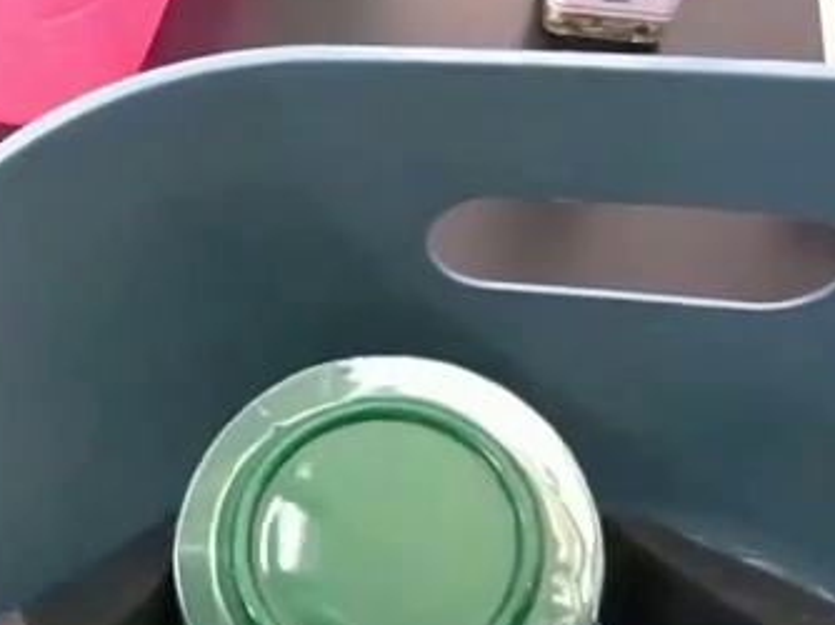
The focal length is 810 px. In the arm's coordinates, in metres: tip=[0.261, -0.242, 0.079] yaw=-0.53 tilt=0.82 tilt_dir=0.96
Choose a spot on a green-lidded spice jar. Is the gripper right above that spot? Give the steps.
Green-lidded spice jar: at (383, 556)
Going straight down, the gripper lands at: (404, 541)
Error right in the picture ≈ -0.007 m
Error up in the picture ≈ -0.009 m
Picture right, in the arm's axes = (cos(yaw), sin(yaw)) = (cos(-0.53), sin(-0.53)) = (0.863, -0.506)
Picture up, in the arm's axes = (-sin(yaw), cos(yaw)) = (0.506, 0.863)
Move = error right · picture right + error up · picture up = -0.007 · (0.863, -0.506) + (-0.009) · (0.506, 0.863) = (-0.011, -0.004) m
Target = tip + move = (0.261, -0.242) + (-0.011, -0.004) = (0.250, -0.246) m
Distance to move = √((-0.011)² + (-0.004)²) = 0.012 m
Lined up (within 0.02 m)? 0.012 < 0.02, so yes
